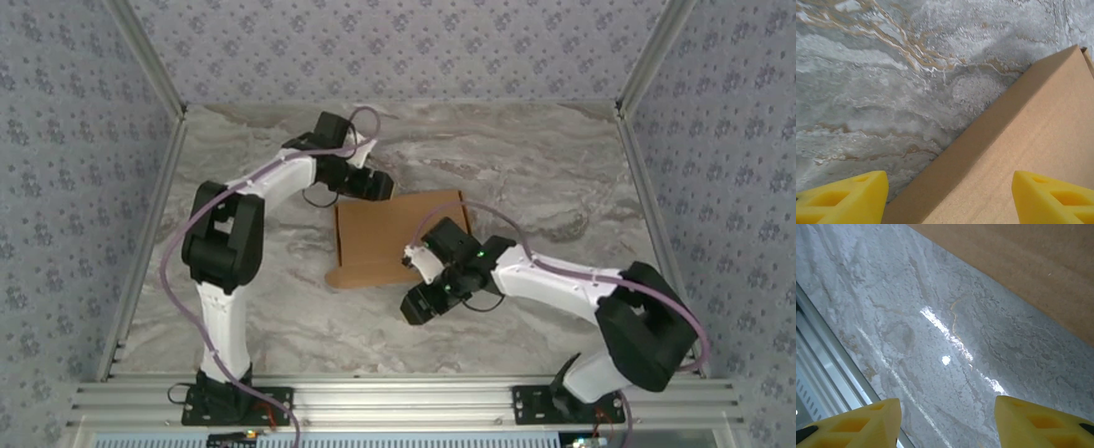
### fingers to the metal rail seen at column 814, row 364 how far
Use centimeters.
23.6

